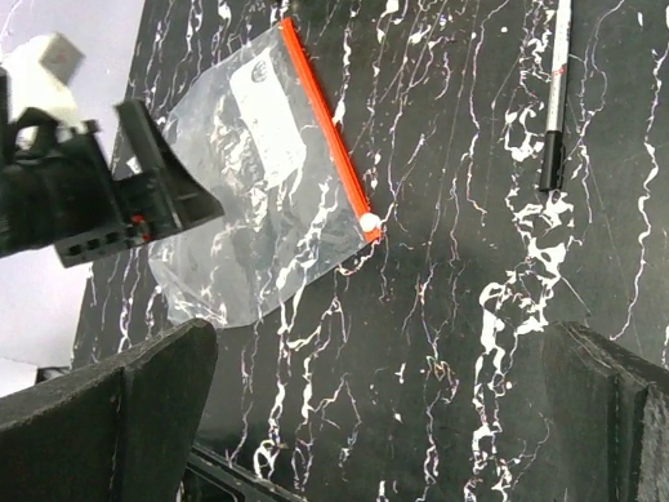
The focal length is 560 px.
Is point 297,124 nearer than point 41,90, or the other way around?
point 41,90

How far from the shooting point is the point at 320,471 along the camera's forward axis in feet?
1.572

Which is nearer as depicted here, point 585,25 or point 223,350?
point 585,25

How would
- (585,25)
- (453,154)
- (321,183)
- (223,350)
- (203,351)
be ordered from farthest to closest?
(223,350)
(321,183)
(453,154)
(585,25)
(203,351)

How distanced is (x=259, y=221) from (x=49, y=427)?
1.624ft

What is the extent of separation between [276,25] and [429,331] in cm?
36.8

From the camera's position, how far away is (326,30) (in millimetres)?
554

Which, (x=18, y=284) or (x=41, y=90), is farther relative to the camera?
(x=18, y=284)

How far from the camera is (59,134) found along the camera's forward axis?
416mm

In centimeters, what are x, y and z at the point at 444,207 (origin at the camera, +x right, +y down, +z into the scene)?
(8.8, -3.5, 43.8)

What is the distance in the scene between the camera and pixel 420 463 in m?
0.418

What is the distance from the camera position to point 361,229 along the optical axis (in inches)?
19.24

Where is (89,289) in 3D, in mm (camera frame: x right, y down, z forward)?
(-313, 51, 767)

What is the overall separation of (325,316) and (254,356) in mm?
96

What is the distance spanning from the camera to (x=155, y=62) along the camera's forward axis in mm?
743

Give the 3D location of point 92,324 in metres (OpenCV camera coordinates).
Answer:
(-0.304, 0.094, 0.751)

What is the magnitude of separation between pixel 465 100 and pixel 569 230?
13.9 centimetres

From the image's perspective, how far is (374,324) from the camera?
1.525ft

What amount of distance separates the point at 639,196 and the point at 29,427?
360 mm

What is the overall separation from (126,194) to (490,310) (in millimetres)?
279

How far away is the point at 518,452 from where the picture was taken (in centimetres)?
36.9

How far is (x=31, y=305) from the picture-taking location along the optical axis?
0.762 meters

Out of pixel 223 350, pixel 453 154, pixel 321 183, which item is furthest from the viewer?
pixel 223 350
